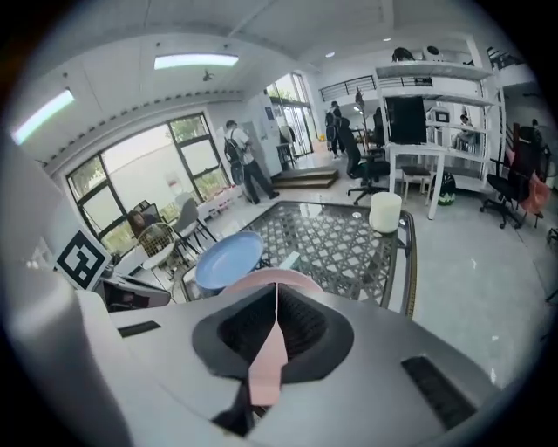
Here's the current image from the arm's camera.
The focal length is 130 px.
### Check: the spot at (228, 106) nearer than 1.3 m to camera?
no

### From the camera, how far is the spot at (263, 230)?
0.55 m

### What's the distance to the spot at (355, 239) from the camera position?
0.35 m

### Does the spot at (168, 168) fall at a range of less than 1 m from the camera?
no

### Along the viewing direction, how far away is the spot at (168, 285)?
1.30 m

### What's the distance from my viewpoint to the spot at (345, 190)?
2.04 m

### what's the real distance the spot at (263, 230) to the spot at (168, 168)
3.21 m

